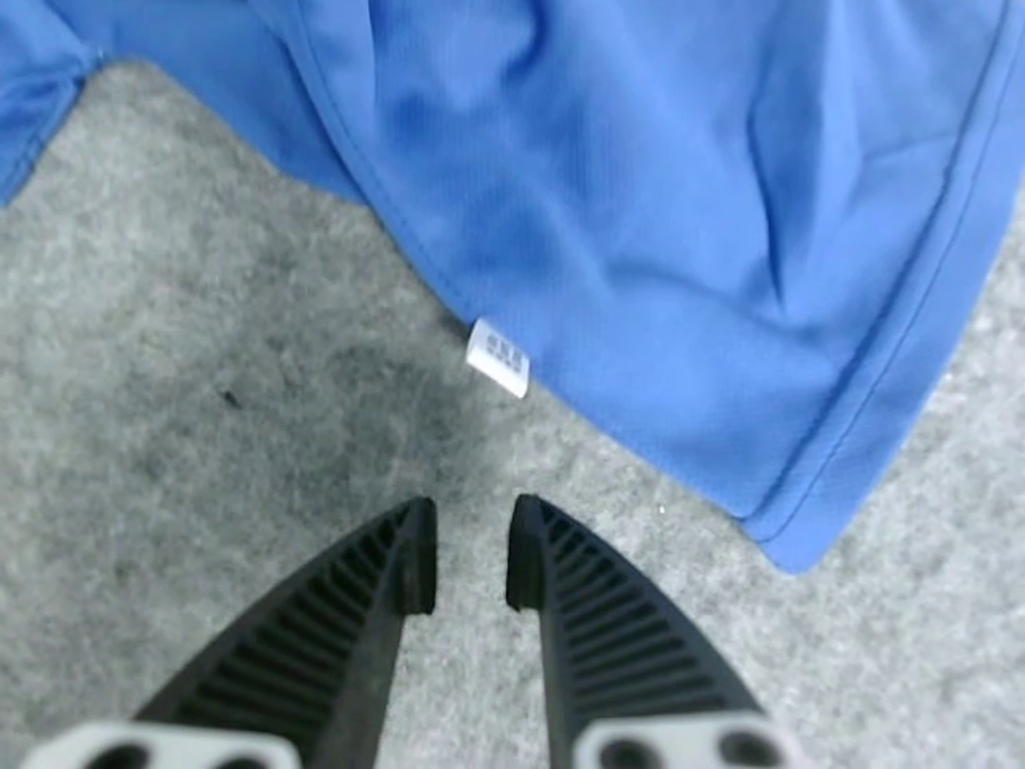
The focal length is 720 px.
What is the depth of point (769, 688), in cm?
15.9
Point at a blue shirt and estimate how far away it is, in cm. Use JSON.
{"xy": [639, 207], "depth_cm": 17.9}
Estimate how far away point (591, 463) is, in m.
0.167
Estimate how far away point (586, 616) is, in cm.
9.6
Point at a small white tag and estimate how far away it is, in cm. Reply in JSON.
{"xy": [498, 358], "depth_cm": 16.5}
